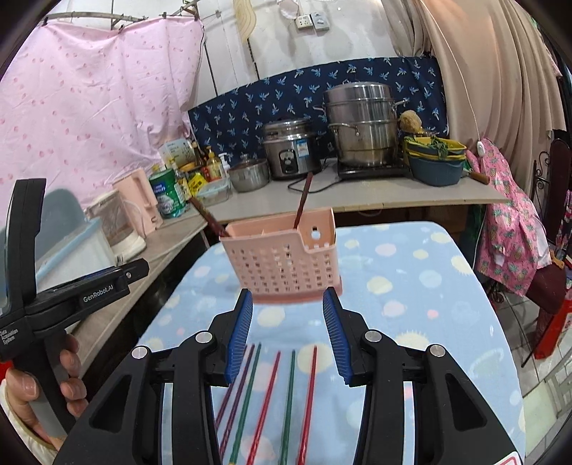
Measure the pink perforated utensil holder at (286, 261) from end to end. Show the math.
Actual size ≈ 18.0 cm
Edge pixels: (233, 266), (336, 252)
Size in the image = sqrt((336 - 233)^2 + (266 - 252)^2) = 104 px
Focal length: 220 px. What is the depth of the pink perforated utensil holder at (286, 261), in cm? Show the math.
Depth = focal length * actual size / size in the image = 220 * 18.0 / 104 = 38.1 cm
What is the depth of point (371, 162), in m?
0.751
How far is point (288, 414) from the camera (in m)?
0.218
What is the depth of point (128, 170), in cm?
77.0
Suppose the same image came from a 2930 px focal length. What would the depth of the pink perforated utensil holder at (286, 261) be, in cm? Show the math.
Depth = focal length * actual size / size in the image = 2930 * 18.0 / 104 = 507.1 cm
